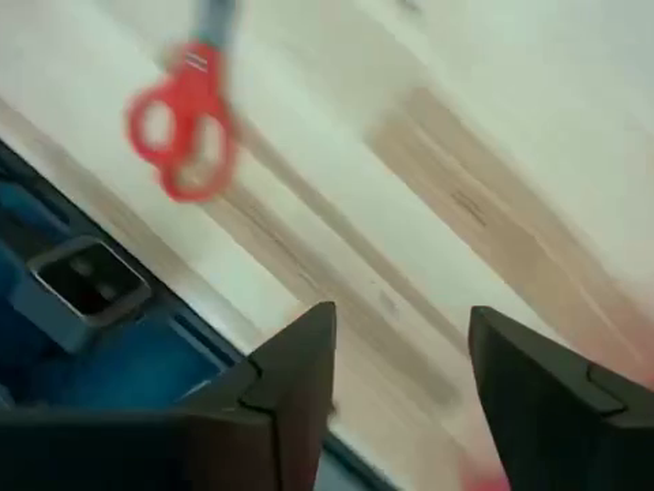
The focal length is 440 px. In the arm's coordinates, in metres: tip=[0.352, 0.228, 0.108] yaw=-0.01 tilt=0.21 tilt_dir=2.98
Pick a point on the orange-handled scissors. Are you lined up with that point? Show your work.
Orange-handled scissors: at (188, 93)
Spot straight below the gripper: (432, 210)
Gap right in the picture ≈ -0.122 m
Gap up in the picture ≈ 0.054 m
Picture right, in the arm's axes = (cos(yaw), sin(yaw)) = (cos(-0.01), sin(-0.01)) = (1.000, -0.010)
Picture up, in the arm's axes = (-sin(yaw), cos(yaw)) = (0.010, 1.000)
Move = gap right * picture right + gap up * picture up = -0.122 * (1.000, -0.010) + 0.054 * (0.010, 1.000) = (-0.121, 0.055) m
New position = tip + move = (0.352, 0.228) + (-0.121, 0.055) = (0.231, 0.283) m
Length of the move = sqrt((-0.121)^2 + 0.055^2) = 0.133 m
Lined up (within 0.02 m)? 0.133 >= 0.02, so no
